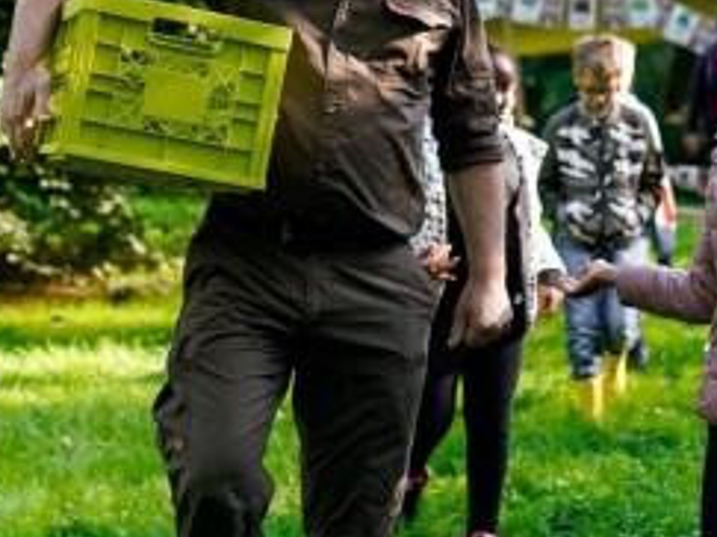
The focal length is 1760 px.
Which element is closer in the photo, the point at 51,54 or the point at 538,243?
the point at 51,54

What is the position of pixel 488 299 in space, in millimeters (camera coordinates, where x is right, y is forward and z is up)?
(330, 4431, -78)

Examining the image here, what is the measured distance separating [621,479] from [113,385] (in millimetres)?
3665

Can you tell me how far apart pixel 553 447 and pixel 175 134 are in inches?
177

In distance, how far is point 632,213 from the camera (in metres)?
8.35

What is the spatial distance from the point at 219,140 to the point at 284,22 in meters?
0.37

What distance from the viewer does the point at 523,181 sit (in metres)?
6.50

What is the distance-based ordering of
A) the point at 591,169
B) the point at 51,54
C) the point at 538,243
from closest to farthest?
1. the point at 51,54
2. the point at 538,243
3. the point at 591,169

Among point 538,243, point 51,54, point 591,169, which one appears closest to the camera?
point 51,54

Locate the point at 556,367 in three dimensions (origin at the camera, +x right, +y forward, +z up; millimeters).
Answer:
(1112, 9810, -555)

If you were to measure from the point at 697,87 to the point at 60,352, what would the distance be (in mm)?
4421

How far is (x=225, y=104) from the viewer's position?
3817mm

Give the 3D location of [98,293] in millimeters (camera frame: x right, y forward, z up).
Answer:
(-2119, 14648, -204)

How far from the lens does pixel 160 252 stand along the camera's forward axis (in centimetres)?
1589

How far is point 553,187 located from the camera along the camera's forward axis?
8.43m

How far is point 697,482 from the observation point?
728 centimetres

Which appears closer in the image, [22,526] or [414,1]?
[414,1]

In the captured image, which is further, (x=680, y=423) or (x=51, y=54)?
(x=680, y=423)

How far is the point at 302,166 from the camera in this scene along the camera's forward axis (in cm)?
405

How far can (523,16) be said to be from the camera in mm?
16646

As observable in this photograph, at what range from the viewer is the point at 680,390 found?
922cm

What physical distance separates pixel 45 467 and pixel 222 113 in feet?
14.8

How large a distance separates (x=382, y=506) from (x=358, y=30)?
117 centimetres
